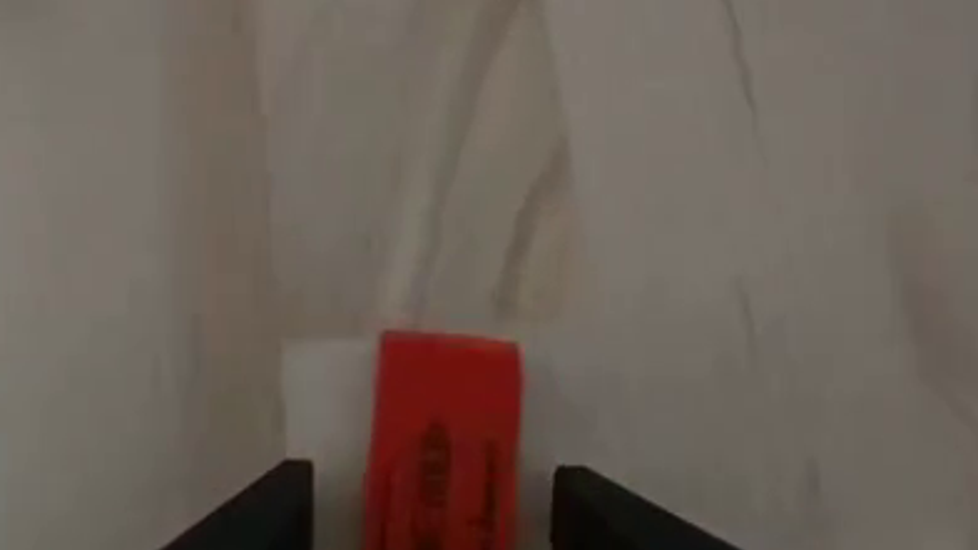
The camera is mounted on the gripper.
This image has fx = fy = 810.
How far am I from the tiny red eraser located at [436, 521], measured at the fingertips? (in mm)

around 2mm

